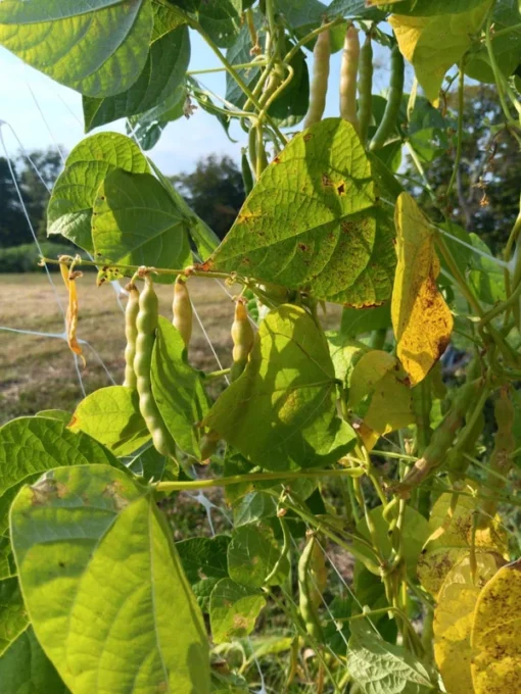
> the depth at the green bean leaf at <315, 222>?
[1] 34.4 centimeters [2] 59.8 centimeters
[2] 59.8 centimeters
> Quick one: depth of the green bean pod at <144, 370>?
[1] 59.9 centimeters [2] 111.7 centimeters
[1] 59.9 centimeters
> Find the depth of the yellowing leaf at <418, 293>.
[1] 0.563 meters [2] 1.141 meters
[1] 0.563 meters
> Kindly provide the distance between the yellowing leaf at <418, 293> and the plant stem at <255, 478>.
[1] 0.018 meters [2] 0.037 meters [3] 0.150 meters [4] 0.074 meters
[3] 0.150 meters
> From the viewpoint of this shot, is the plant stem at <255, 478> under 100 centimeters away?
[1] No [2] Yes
[2] Yes
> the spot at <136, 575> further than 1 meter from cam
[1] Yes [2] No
[2] No
